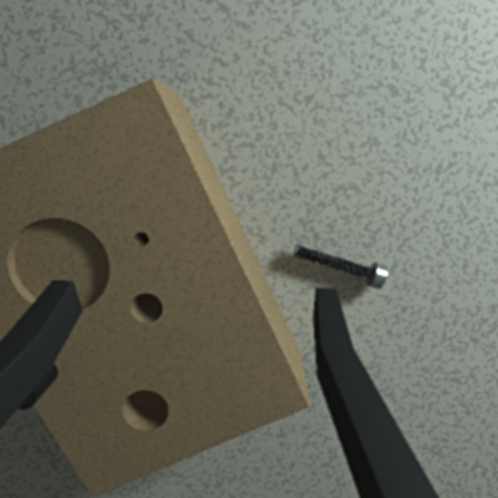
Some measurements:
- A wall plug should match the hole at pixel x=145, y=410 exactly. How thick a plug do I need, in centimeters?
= 2.3
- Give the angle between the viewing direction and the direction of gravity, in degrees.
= 15
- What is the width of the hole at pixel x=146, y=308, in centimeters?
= 1.5
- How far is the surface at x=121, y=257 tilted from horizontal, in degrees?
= 0
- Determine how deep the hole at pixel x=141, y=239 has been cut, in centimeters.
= 1.0
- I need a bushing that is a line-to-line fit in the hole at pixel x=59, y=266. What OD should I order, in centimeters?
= 4.6
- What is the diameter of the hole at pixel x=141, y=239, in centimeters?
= 0.7
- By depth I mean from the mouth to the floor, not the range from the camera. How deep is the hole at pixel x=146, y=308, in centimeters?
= 1.4
